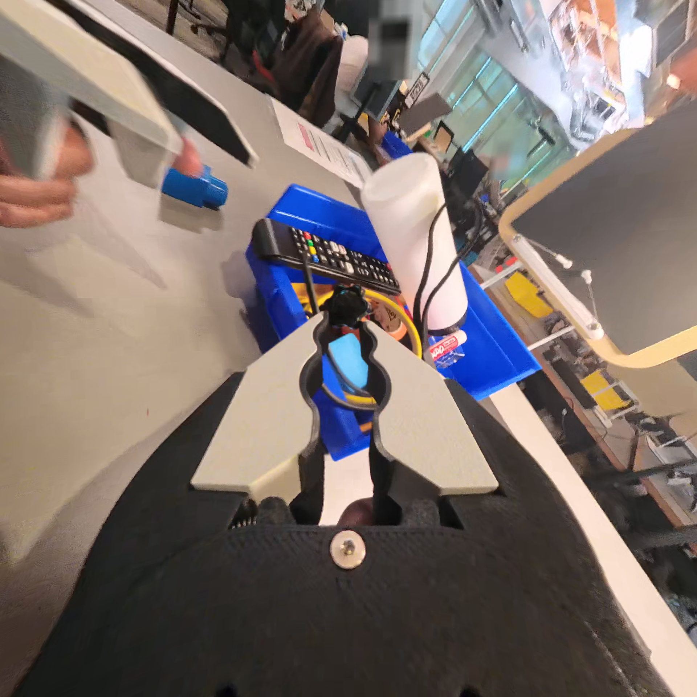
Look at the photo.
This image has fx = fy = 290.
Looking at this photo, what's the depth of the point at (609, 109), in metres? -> 4.582 m
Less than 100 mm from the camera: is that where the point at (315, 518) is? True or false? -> False
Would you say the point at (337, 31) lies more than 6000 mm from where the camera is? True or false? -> False
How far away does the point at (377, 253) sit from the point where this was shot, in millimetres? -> 357 mm
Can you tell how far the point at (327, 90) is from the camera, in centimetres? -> 188.4 cm
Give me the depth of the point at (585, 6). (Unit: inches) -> 159.1 in
